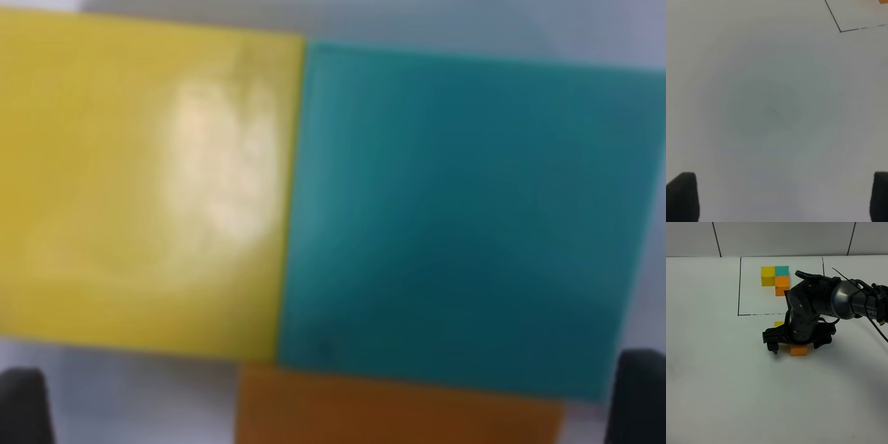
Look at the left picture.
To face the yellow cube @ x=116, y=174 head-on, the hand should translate 27 millimetres to the left and 43 millimetres up.
